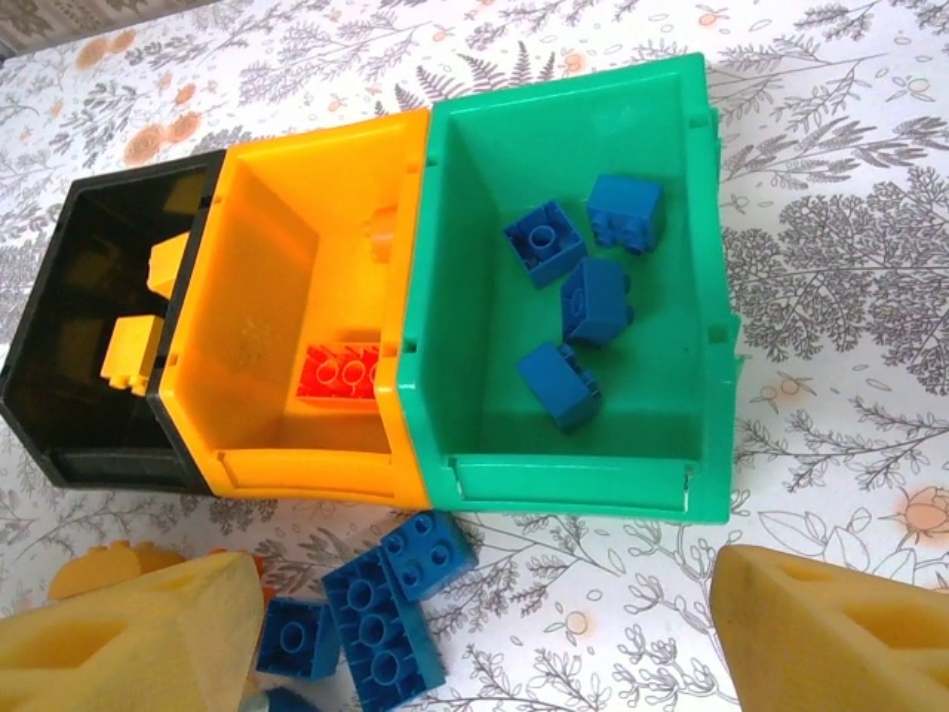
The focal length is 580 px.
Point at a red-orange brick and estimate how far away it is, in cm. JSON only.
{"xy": [341, 371], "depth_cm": 30.3}
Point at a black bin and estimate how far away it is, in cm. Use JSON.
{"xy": [104, 467], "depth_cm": 31.4}
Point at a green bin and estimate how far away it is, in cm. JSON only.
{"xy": [475, 297], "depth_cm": 28.4}
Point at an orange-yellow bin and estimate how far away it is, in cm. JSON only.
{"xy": [297, 223], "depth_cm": 34.5}
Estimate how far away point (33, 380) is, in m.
0.318
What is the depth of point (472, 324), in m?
0.280
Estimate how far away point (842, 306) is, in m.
0.254
